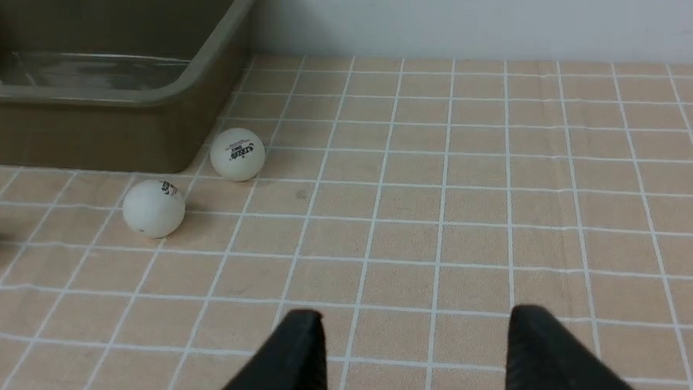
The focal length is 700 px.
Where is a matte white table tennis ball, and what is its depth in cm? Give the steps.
Pixel: (238, 154)
Edge pixels: (210, 154), (265, 154)
Size in the image = 265 - 210 = 55 px
True size ~ 3.9 cm
Distance from the camera = focal length * true size / size in the image = 700 * 3.9 / 55 = 49.6 cm
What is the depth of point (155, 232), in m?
0.476
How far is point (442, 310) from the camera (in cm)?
43.4
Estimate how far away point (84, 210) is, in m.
0.519
